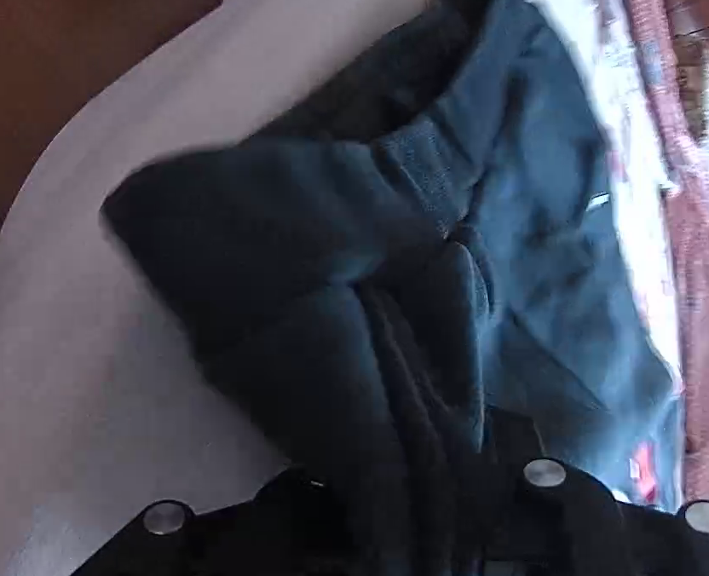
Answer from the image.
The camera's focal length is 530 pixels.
Can you see whether the point at (660, 528) or the point at (262, 25) is farther from the camera?
1: the point at (262, 25)
2: the point at (660, 528)
1

Please tell me the depth of the point at (369, 561) as seen from the camera.
1: 8 cm
2: 15 cm
1

between the point at (170, 127) and the point at (578, 2) which is further from camera
1: the point at (578, 2)
2: the point at (170, 127)
1

Estimate the camera's range to the point at (685, 175).
1: 29 cm
2: 202 cm
3: 55 cm
4: 106 cm
4

Distance from the point at (262, 25) to the point at (685, 175)?
1: 64 cm
2: 232 cm
3: 121 cm
3

Depth of the point at (191, 186) from the viewer?
1: 6 cm
2: 11 cm
2

